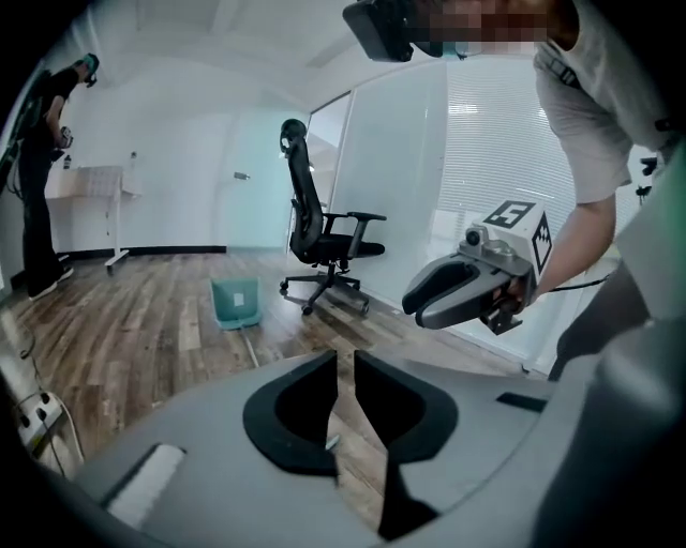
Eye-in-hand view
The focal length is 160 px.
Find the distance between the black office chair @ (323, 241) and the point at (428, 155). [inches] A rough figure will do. 41
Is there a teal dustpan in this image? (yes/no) Yes.
